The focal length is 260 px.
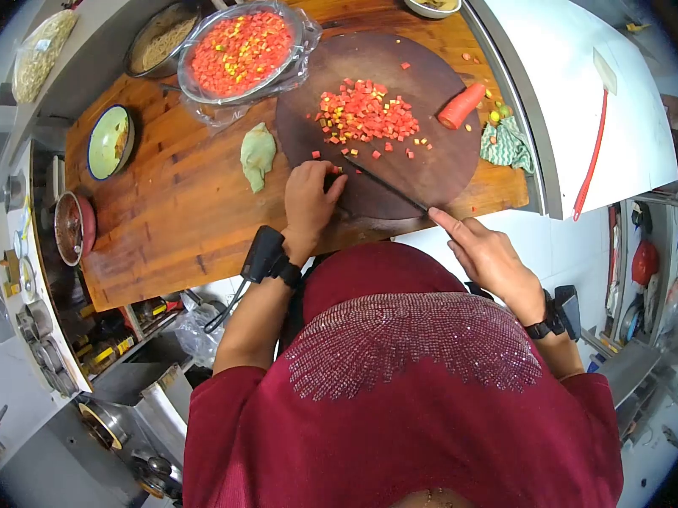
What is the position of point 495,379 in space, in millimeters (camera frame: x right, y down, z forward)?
(109, 85, 141)

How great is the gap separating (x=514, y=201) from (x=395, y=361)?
0.443 m

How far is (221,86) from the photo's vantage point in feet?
1.118

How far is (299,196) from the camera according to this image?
1.158 ft

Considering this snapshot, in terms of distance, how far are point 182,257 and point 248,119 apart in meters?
0.317

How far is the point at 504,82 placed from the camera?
366mm

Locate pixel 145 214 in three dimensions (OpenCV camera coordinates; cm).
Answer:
(-45.1, -9.6, 48.1)

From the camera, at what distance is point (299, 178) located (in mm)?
359

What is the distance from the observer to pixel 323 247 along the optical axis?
17.70 inches

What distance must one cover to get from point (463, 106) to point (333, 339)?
1.267ft

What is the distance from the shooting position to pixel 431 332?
0.576 ft

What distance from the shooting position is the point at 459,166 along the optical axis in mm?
378

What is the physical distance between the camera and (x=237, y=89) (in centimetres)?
34.1

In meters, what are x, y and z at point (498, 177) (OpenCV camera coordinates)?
(0.300, -0.145, 0.408)

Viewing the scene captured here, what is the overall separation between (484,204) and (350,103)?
297mm

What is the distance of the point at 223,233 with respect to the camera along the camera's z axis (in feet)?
1.535
